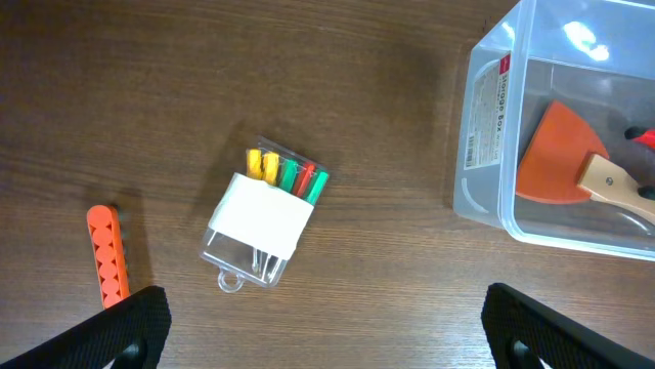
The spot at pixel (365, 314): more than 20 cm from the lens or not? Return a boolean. True
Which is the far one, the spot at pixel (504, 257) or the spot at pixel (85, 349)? Probably the spot at pixel (504, 257).
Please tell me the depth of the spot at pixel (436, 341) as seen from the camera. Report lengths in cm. Roughly 30.5 cm.
